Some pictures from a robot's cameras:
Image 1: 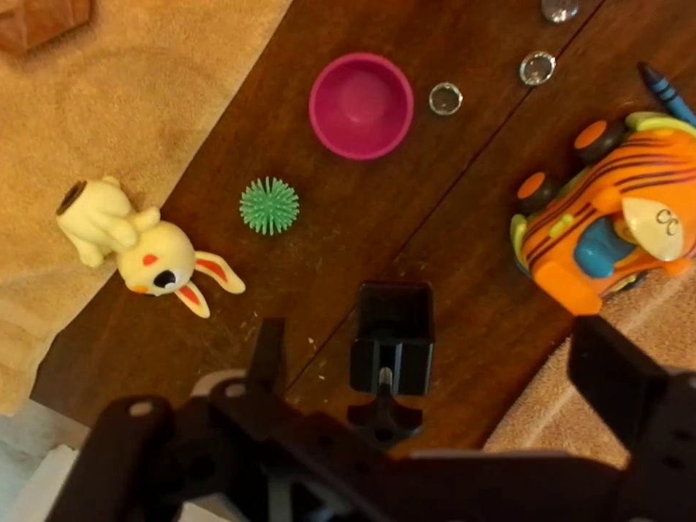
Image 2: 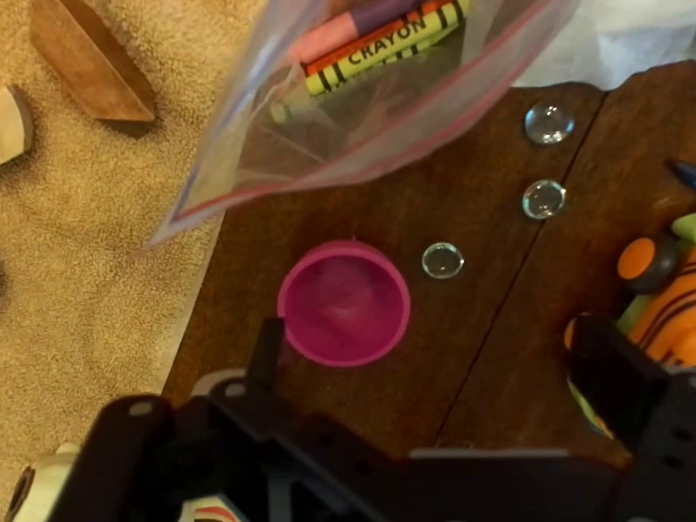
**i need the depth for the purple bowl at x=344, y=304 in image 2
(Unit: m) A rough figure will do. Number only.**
0.26

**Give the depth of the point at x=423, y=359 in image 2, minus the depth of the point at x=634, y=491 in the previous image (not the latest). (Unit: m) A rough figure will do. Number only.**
0.21

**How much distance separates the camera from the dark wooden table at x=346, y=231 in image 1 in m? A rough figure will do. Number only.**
0.39

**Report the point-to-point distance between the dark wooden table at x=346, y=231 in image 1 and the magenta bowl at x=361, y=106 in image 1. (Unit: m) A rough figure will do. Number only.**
0.09

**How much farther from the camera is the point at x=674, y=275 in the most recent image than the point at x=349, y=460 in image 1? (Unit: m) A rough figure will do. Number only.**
0.15

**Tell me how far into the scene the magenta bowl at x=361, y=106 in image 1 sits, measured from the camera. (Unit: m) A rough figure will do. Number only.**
0.33

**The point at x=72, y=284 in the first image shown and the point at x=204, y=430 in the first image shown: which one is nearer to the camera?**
point at x=204, y=430 in the first image shown

